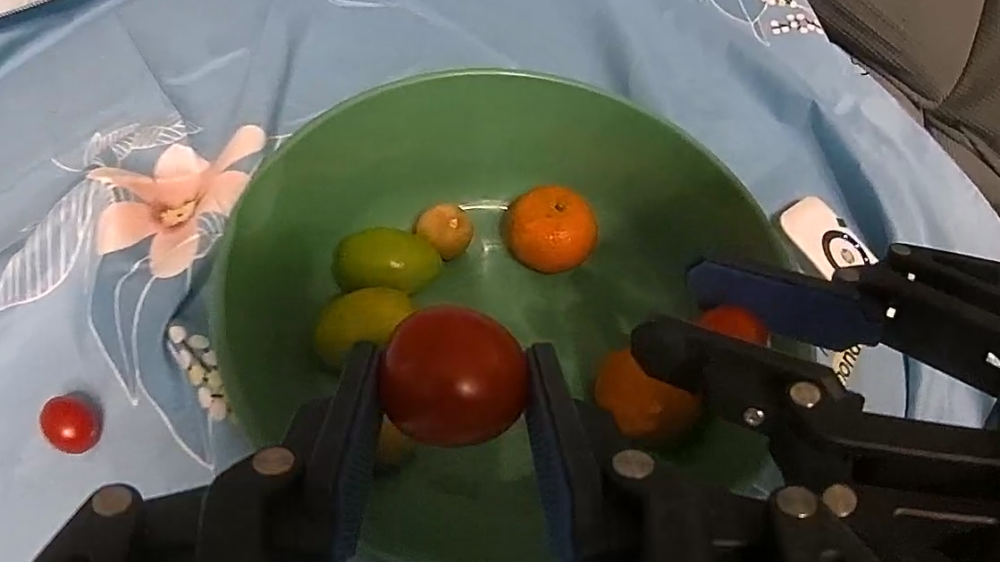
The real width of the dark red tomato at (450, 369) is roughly 3.0 cm.
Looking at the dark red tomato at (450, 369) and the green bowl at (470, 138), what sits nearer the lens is the dark red tomato.
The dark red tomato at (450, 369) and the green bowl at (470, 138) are 16.9 cm apart.
